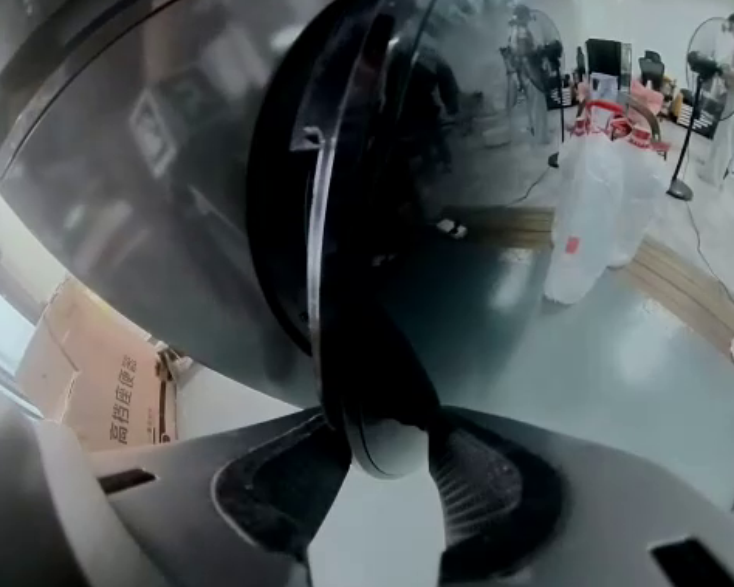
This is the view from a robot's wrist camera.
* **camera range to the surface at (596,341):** 48 cm
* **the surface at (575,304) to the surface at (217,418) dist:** 134 cm
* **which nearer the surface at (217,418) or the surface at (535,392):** the surface at (535,392)
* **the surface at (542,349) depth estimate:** 52 cm
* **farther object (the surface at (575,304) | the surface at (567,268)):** the surface at (575,304)
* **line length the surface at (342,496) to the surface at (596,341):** 82 cm
